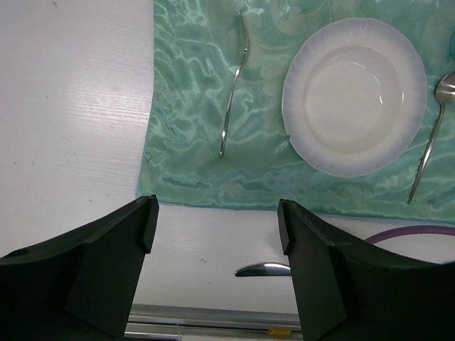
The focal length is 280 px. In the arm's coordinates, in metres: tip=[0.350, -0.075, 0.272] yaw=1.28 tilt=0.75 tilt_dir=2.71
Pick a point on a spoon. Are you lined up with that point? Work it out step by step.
Spoon: pixel (444, 94)
Going straight down, the gripper lands at: (201, 160)
Offset right in the picture: about 0.363 m
Offset up in the picture: about 0.100 m
Picture right, in the arm's axes = (cos(yaw), sin(yaw)) = (cos(1.28), sin(1.28)) = (0.287, 0.958)
Picture up, in the arm's axes = (-sin(yaw), cos(yaw)) = (-0.958, 0.287)
Move = offset right * picture right + offset up * picture up = 0.363 * (0.287, 0.958) + 0.100 * (-0.958, 0.287) = (0.008, 0.376) m
Target = tip + move = (0.350, -0.075) + (0.008, 0.376) = (0.358, 0.301) m
Length of the move = sqrt(0.008^2 + 0.376^2) = 0.376 m
Lined up (within 0.02 m)? 0.376 >= 0.02, so no
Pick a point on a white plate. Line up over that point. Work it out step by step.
White plate: pixel (354, 90)
Going straight down, the gripper lands at: (201, 160)
Offset right in the picture: about 0.218 m
Offset up in the picture: about 0.101 m
Picture right, in the arm's axes = (cos(yaw), sin(yaw)) = (cos(1.28), sin(1.28)) = (0.287, 0.958)
Picture up, in the arm's axes = (-sin(yaw), cos(yaw)) = (-0.958, 0.287)
Move = offset right * picture right + offset up * picture up = 0.218 * (0.287, 0.958) + 0.101 * (-0.958, 0.287) = (-0.034, 0.238) m
Target = tip + move = (0.350, -0.075) + (-0.034, 0.238) = (0.316, 0.163) m
Length of the move = sqrt((-0.034)^2 + 0.238^2) = 0.240 m
Lined up before the move (within 0.02 m)? 0.240 >= 0.02, so no
